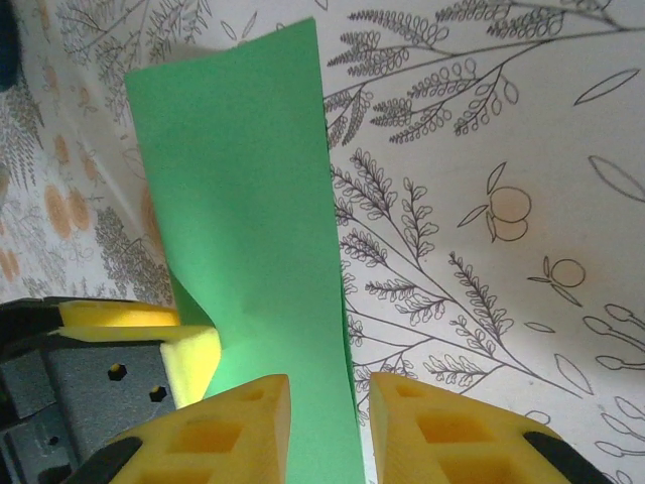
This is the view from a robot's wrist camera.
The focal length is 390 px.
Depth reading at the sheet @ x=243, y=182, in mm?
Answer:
Close to 151 millimetres.
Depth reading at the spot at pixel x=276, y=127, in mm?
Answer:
Close to 134 millimetres.
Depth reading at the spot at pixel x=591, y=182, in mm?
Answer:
Close to 83 millimetres.
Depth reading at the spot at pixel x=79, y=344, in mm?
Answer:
Close to 132 millimetres.
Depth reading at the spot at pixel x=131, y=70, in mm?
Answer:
Close to 180 millimetres.
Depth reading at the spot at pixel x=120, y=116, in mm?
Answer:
Close to 196 millimetres.
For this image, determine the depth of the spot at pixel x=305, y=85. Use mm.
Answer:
122 millimetres from the camera.
